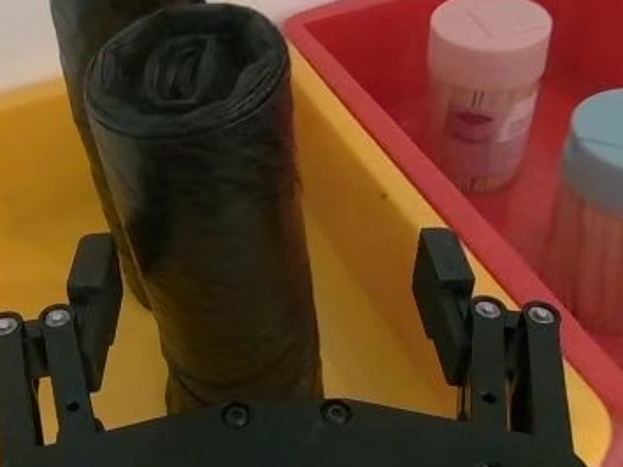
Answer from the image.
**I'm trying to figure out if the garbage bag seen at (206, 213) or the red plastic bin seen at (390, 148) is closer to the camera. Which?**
The garbage bag.

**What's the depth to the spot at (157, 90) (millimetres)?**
134 mm.

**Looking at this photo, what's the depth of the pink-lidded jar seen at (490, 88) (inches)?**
12 in.

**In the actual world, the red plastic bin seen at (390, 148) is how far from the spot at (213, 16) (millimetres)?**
130 mm.

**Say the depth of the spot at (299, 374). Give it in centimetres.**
19 cm.

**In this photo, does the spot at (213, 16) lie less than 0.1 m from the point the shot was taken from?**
No.

